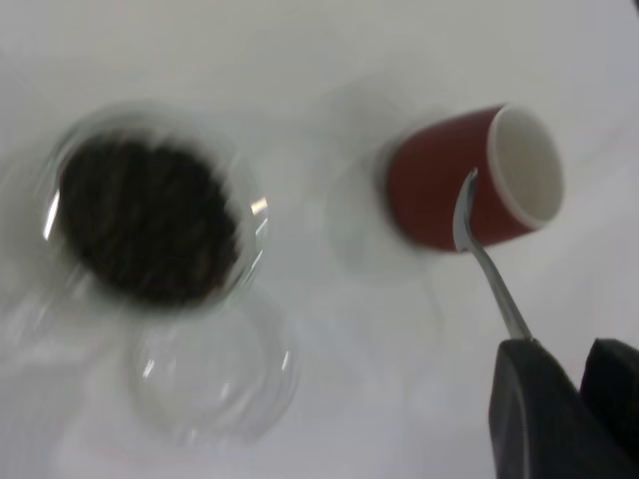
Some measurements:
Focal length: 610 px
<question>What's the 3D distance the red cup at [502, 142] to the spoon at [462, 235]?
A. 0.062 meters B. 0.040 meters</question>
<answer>A.</answer>
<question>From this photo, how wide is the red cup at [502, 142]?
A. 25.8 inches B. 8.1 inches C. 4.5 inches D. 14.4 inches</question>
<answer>C.</answer>
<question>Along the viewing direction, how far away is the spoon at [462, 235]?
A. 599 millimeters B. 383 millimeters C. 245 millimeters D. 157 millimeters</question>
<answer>B.</answer>
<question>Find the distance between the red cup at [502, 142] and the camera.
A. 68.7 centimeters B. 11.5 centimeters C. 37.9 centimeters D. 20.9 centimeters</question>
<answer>C.</answer>
